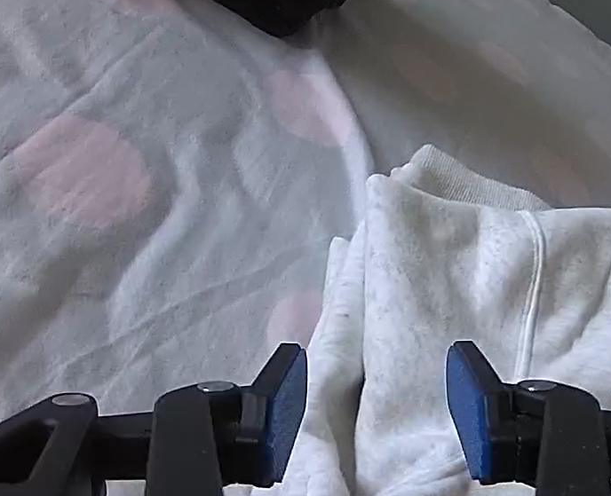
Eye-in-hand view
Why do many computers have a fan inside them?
A fan moves air through the computer to keep its parts from overheating.
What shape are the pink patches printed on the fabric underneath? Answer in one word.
Round
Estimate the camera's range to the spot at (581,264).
33.3 centimetres
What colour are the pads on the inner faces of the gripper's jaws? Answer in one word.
Blue
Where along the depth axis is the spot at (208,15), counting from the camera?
45.5 centimetres
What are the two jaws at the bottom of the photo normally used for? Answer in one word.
Gripping
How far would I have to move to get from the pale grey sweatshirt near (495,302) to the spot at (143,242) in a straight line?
16.9 centimetres
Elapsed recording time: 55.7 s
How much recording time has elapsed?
The elapsed recording time is 55.7 seconds.
